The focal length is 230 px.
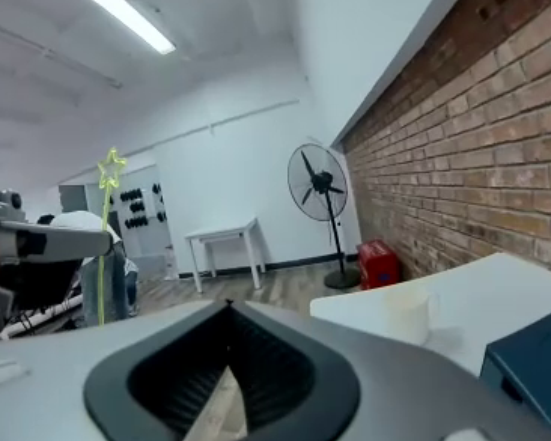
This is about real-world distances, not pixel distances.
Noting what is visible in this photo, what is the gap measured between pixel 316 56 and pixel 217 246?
2.569 m

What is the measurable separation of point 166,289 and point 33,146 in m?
4.597

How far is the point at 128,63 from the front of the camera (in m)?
2.486

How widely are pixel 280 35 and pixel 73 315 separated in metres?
4.670

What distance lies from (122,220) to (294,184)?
3.219m

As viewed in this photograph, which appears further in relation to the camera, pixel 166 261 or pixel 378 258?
pixel 166 261

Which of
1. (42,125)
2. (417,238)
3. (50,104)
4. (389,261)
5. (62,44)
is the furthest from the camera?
(42,125)

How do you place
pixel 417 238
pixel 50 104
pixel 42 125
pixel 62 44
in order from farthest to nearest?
pixel 42 125, pixel 50 104, pixel 62 44, pixel 417 238

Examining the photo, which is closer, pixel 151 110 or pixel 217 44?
pixel 217 44

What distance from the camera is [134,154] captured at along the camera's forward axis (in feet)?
10.255

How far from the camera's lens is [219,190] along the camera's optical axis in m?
3.010

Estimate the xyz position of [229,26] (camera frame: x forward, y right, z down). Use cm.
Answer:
(221.5, -48.2, -242.9)

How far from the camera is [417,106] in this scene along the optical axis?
2.796ft

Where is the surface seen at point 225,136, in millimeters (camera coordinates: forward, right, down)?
(2868, -659, -1136)

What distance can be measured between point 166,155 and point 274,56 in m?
2.110

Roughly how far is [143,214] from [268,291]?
8.382 feet

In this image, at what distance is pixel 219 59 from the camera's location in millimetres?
2663

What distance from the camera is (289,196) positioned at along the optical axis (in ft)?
9.574

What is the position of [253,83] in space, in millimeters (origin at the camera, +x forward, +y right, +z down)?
(2694, -238, -1815)

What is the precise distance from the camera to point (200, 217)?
3.108 m

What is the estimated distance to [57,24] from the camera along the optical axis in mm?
1239

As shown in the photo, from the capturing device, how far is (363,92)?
3.480 feet

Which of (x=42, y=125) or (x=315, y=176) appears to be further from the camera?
(x=42, y=125)
